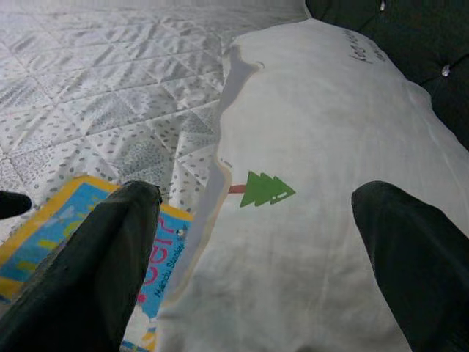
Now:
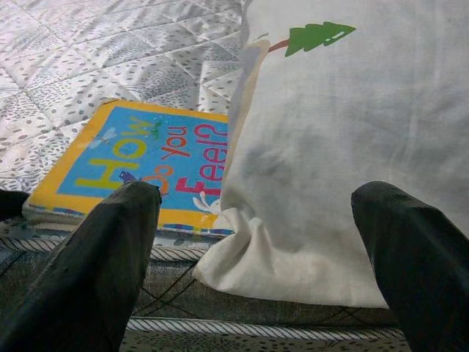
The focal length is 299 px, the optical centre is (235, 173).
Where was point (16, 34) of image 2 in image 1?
[3, 84]
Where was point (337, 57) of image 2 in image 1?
[278, 217]
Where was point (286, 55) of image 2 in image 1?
[241, 205]
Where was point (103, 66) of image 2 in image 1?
[87, 133]
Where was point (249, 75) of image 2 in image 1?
[212, 210]
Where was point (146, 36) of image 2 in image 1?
[130, 99]
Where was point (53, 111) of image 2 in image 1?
[36, 186]
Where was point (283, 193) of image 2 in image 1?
[228, 314]
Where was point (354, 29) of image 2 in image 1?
[294, 193]
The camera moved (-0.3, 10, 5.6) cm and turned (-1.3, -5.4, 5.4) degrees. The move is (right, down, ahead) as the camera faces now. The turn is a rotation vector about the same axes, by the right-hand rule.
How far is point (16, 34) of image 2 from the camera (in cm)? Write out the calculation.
Same point in image 1: (3, 84)
Lens distortion: small
With the camera's turn undone = (3, 84) rotated by (1.3, 5.4, -5.4) degrees = (37, 102)
Parallax in y = 102 - 34 = 68 px
Pixels from centre = 102 - 173 = -71 px
Depth = (focal length * move down - pixels from centre * move ahead) / parallax = (299 * 10 - (-71) * 5.6) / 68 = (2990 - (-397.6)) / 68 = 3387.6 / 68 = 49.8 cm
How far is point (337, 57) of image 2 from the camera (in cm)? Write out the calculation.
Same point in image 1: (278, 217)
Lens distortion: small
With the camera's turn undone = (278, 217) rotated by (1.3, 5.4, -5.4) degrees = (311, 205)
Parallax in y = 205 - 57 = 148 px
Pixels from centre = 205 - 173 = 32 px
Depth = (focal length * move down - pixels from centre * move ahead) / parallax = (299 * 10 - 32 * 5.6) / 148 = (2990 - 179.2) / 148 = 2810.8 / 148 = 19.0 cm
